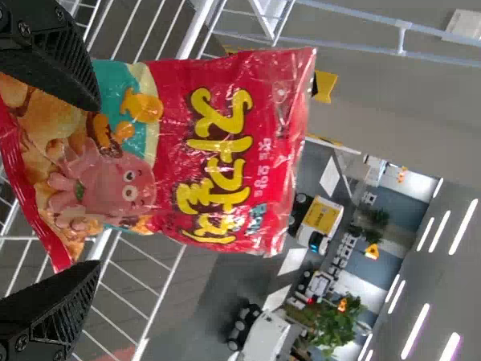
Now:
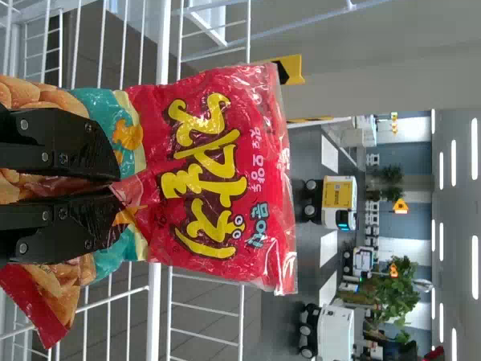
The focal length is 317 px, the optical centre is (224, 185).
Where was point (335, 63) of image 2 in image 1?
[364, 97]
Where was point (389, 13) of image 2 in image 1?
[434, 72]
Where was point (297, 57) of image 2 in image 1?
[333, 77]
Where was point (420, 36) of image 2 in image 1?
[451, 106]
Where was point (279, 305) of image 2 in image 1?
[224, 295]
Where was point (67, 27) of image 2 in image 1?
out of view
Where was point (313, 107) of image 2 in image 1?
[330, 129]
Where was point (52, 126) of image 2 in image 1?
moved
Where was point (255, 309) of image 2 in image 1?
[196, 290]
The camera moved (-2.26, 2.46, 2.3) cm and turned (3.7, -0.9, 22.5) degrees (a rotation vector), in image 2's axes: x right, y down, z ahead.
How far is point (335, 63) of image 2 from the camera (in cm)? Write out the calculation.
Same point in image 1: (364, 97)
Lens distortion: small
With the camera's turn undone = (364, 97) rotated by (-3.7, 0.9, -22.5) degrees = (327, 71)
Disparity in x = 327 - 335 = -8 px, too small to triangulate
Depth: about 125.0 cm
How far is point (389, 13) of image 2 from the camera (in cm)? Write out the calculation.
Same point in image 1: (434, 72)
Lens distortion: small
With the camera's turn undone = (434, 72) rotated by (-3.7, 0.9, -22.5) degrees = (381, 23)
Disparity in y = 23 - 13 = 10 px
Pixels from centre = 23 - 185 = -162 px
Depth = (focal length * move down - pixels from centre * move ahead) / disparity = (317 * 2.46 - (-162) * 2.3) / 10 = (779.82 - (-372.6)) / 10 = 1152.42 / 10 = 115.2 cm
